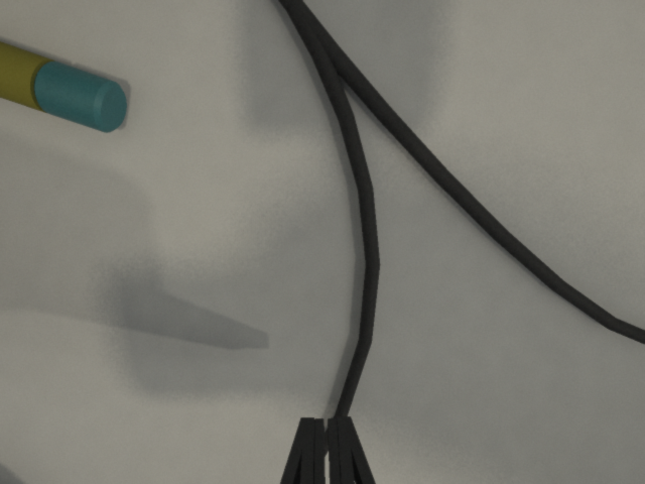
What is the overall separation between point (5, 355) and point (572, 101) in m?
0.18

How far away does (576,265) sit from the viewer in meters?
0.10

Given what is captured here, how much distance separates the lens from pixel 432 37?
8.1 cm

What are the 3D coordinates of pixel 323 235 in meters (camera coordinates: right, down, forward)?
(0.000, -0.002, 0.096)

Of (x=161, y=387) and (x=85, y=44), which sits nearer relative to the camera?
(x=85, y=44)

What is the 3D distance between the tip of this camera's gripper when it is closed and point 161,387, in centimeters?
6.1

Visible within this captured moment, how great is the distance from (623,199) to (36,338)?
0.18 meters

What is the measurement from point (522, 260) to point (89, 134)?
0.406 ft

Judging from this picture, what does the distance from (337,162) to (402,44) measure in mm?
32

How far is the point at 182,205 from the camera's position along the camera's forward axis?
0.305 ft

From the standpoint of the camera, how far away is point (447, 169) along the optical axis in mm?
91

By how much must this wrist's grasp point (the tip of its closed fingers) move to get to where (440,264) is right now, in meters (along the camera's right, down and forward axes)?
(0.034, -0.040, 0.014)

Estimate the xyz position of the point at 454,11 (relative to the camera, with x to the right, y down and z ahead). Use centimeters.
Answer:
(3.2, -5.5, 8.0)

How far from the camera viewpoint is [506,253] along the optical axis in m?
0.10

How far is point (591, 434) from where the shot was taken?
118mm

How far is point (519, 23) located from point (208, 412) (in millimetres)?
146

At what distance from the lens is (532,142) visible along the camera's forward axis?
89 mm

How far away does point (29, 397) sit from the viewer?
0.11 m

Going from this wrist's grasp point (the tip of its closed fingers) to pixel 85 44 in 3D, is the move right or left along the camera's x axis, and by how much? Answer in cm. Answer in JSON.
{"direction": "left", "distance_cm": 5.9}

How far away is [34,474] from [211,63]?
158 millimetres

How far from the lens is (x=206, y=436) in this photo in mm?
118

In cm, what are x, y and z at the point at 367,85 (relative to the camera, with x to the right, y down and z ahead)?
(1.1, -3.8, 8.1)
